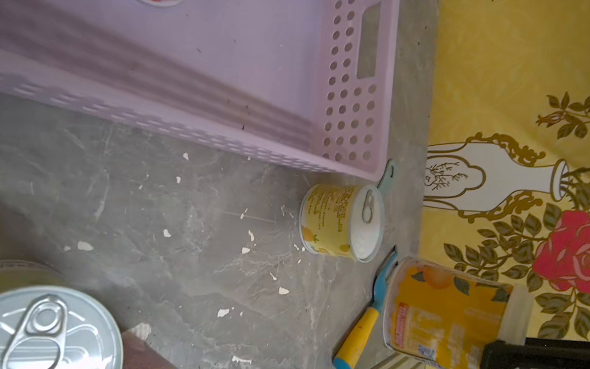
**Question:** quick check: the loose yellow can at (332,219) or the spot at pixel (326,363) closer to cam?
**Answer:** The loose yellow can at (332,219).

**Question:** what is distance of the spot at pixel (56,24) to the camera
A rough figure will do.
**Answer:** 18 cm.

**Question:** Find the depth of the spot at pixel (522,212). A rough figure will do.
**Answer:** 62 cm.

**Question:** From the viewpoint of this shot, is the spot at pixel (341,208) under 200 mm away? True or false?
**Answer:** False.

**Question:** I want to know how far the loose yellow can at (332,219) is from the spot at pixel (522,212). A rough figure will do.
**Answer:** 47 cm.

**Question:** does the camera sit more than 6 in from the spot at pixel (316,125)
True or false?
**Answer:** True.

